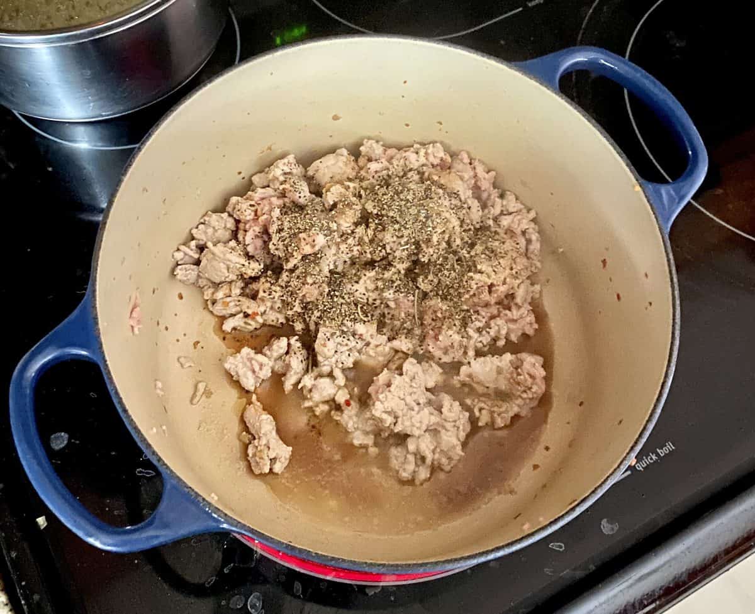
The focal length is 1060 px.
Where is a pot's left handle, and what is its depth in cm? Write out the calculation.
Location: (44, 474)
Opposite edges: (27, 354), (148, 546)
Apparent size = √((148 - 27)² + (546 - 354)²) = 227 px
Real size ≈ 10.1 cm
Distance from the camera = focal length × real size / apparent size = 1060 × 10.1 / 227 = 47.2 cm
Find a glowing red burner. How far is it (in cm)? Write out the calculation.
Location: (336, 571)
Opposite edges: (238, 537), (460, 569)
Apparent size = √((460 - 238)² + (569 - 537)²) = 224 px
Real size ≈ 11.1 cm
Distance from the camera = focal length × real size / apparent size = 1060 × 11.1 / 224 = 52.5 cm
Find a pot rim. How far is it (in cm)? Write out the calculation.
Location: (370, 564)
Opposite edges: (103, 225), (638, 451)
Apparent size = √((638 - 103)² + (451 - 225)²) = 581 px
Real size ≈ 25.6 cm
Distance from the camera = focal length × real size / apparent size = 1060 × 25.6 / 581 = 46.7 cm
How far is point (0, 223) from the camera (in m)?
0.596
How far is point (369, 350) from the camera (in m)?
0.592
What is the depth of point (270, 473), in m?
0.564
